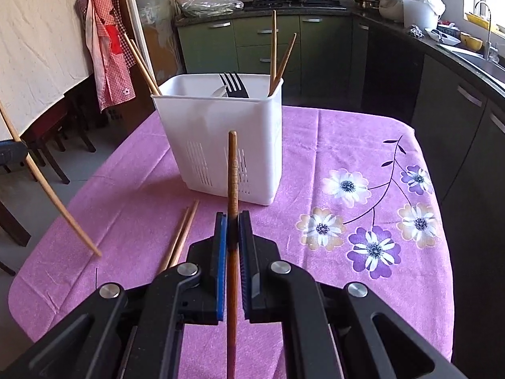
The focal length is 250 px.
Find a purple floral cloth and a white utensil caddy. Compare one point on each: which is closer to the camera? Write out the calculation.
Purple floral cloth: pixel (350, 145), depth: about 39.2 cm
White utensil caddy: pixel (218, 141), depth: about 27.4 cm
Comparison: 27.4 < 39.2
Closer to the camera: white utensil caddy
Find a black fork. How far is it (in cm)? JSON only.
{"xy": [236, 85], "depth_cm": 28.3}
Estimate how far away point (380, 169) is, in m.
0.339
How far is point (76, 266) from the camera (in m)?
0.276
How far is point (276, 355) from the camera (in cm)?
17.7
